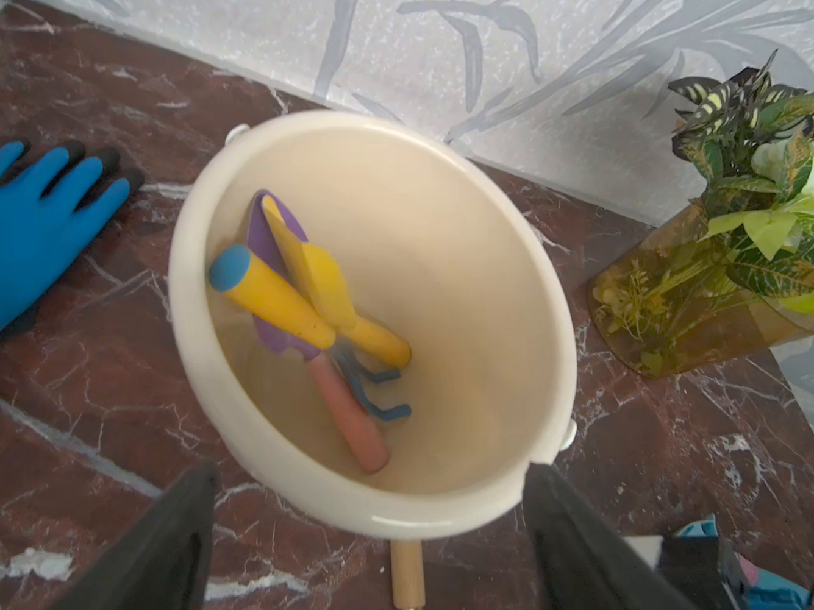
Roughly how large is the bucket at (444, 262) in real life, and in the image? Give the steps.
Actual size: about 20.7 cm
Edges: (293, 114), (448, 534)
Size in pixels = sqrt((448 - 293)^2 + (534 - 114)^2) = 448 px
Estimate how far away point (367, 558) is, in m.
0.301
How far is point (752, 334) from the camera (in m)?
0.416
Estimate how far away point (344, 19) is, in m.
0.496
